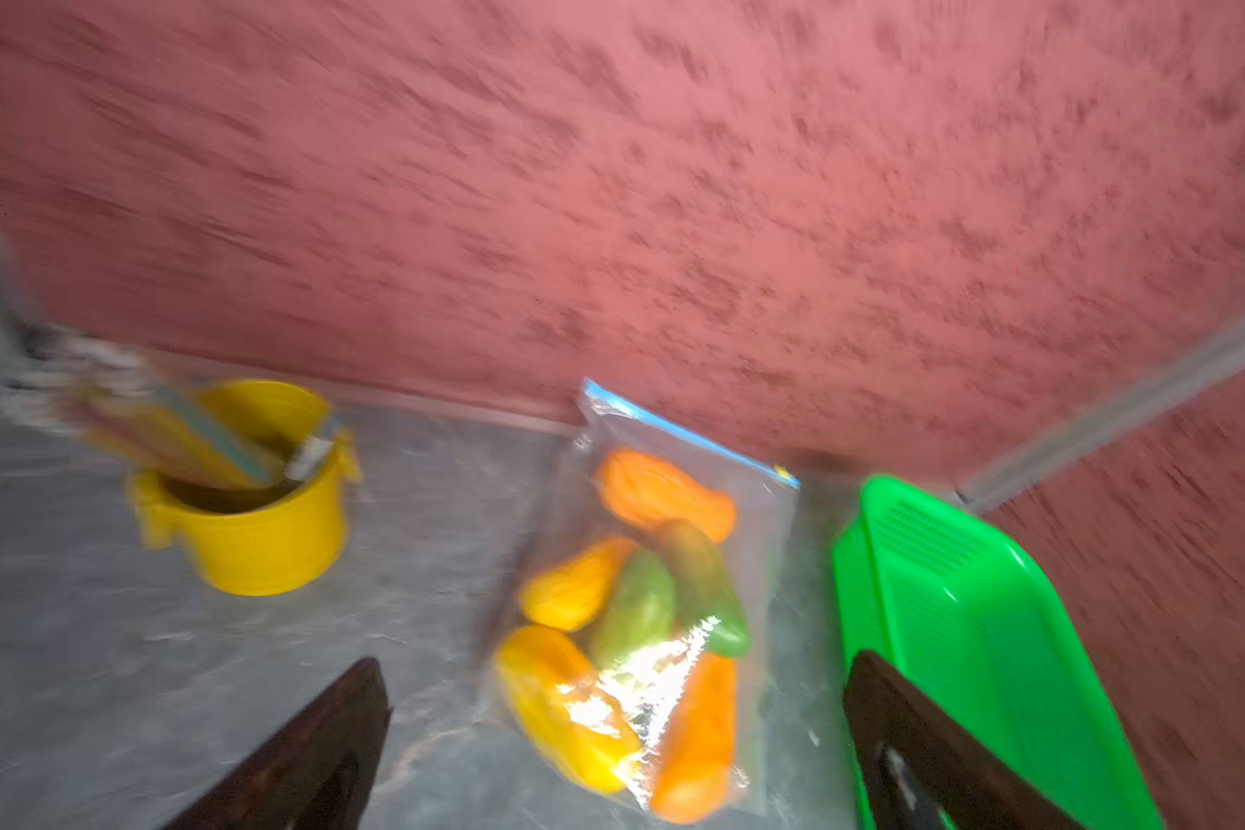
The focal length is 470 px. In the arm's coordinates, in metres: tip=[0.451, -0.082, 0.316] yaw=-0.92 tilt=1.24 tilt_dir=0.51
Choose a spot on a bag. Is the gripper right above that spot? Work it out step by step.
Bag: at (676, 575)
Going straight down, the gripper lands at: (442, 808)
Error right in the picture ≈ 0.146 m
Error up in the picture ≈ 0.140 m
Picture right, in the arm's axes = (cos(yaw), sin(yaw)) = (cos(-0.92), sin(-0.92)) = (0.606, -0.796)
Picture up, in the arm's axes = (-sin(yaw), cos(yaw)) = (0.796, 0.606)
Move = error right × picture right + error up × picture up = 0.146 × (0.606, -0.796) + 0.140 × (0.796, 0.606) = (0.200, -0.031) m
New position = tip + move = (0.451, -0.082) + (0.200, -0.031) = (0.651, -0.113) m
Length of the move = √(0.200² + (-0.031)²) = 0.202 m
Lined up (within 0.02 m)? 0.202 ≥ 0.02, so no
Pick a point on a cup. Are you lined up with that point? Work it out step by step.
Cup: at (266, 518)
Going straight down, the gripper lands at: (442, 808)
Error right in the picture ≈ -0.138 m
Error up in the picture ≈ 0.111 m
Picture right, in the arm's axes = (cos(yaw), sin(yaw)) = (cos(-0.92), sin(-0.92)) = (0.606, -0.796)
Picture up, in the arm's axes = (-sin(yaw), cos(yaw)) = (0.796, 0.606)
Move = error right × picture right + error up × picture up = -0.138 × (0.606, -0.796) + 0.111 × (0.796, 0.606) = (0.005, 0.177) m
New position = tip + move = (0.451, -0.082) + (0.005, 0.177) = (0.456, 0.095) m
Length of the move = √(0.005² + 0.177²) = 0.177 m
Lined up (within 0.02 m)? 0.177 ≥ 0.02, so no
